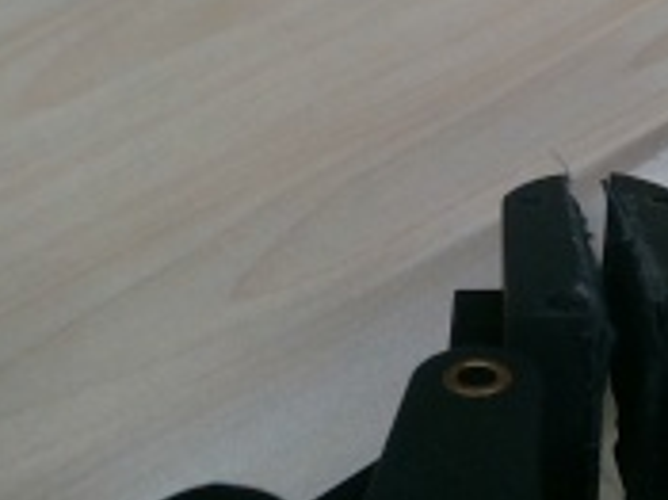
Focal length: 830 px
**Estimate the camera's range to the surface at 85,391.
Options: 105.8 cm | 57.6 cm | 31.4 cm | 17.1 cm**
17.1 cm

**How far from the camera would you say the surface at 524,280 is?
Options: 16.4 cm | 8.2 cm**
8.2 cm

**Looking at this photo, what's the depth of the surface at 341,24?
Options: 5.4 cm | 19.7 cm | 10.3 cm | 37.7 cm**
19.7 cm

